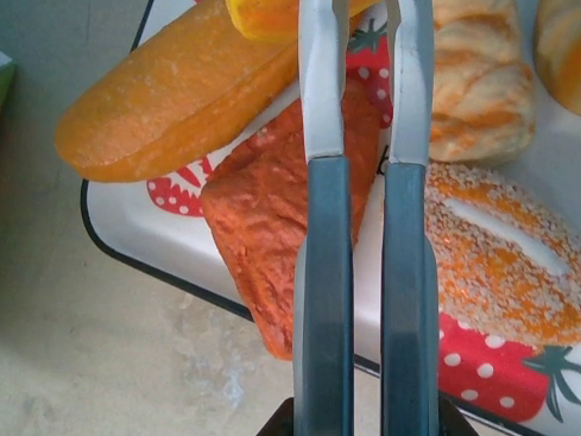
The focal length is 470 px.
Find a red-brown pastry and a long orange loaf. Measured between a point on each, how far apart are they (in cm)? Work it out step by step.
Red-brown pastry: pixel (259, 219), depth ≈ 21.5 cm
Long orange loaf: pixel (170, 100), depth ≈ 23.4 cm
Gap across the image ≈ 7.9 cm
Depth gap = 23.4 − 21.5 = 1.9 cm
Total distance = √(gap across the image² + depth gap²) = √(7.9² + 1.9²) = 8.1 cm
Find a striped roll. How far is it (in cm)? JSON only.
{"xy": [479, 76], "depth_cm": 20.0}
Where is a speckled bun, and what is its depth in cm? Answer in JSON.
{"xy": [515, 260], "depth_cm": 17.9}
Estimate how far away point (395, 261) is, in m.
0.078
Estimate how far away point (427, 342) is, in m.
0.076
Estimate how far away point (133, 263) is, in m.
0.278
